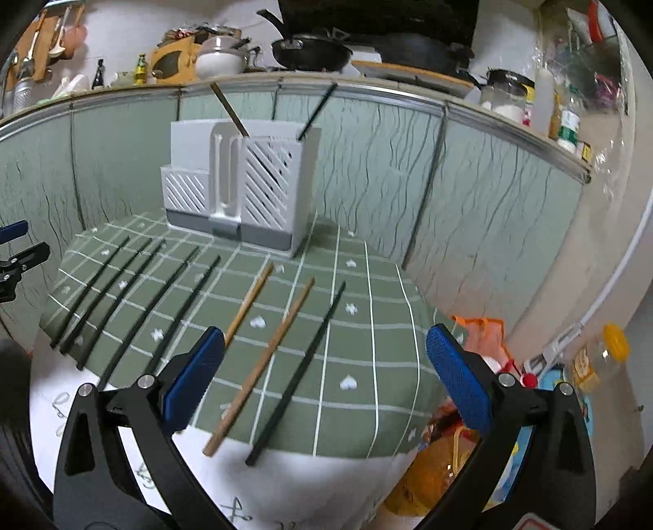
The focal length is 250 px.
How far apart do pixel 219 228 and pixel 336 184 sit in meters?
0.387

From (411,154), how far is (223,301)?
0.519 meters

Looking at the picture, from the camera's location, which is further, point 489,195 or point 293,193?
point 489,195

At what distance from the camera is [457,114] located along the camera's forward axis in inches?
17.26

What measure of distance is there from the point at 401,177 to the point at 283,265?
399 millimetres

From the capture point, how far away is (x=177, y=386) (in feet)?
0.211

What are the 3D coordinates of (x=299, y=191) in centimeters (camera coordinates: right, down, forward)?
(-3.1, -8.7, 30.9)

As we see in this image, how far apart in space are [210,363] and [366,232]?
2.041ft

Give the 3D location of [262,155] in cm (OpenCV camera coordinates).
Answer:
(-7.6, -13.1, 28.5)

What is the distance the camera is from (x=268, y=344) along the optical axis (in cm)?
22.8

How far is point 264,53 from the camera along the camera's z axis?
3.306 feet

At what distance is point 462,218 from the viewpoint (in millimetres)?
545

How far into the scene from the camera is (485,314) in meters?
0.629

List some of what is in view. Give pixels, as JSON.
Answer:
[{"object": "small white table", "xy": [318, 485]}]

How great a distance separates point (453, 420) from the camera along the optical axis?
0.454 m

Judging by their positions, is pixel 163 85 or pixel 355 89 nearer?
pixel 355 89

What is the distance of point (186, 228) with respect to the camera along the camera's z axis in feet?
1.214

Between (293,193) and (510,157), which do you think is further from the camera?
(510,157)
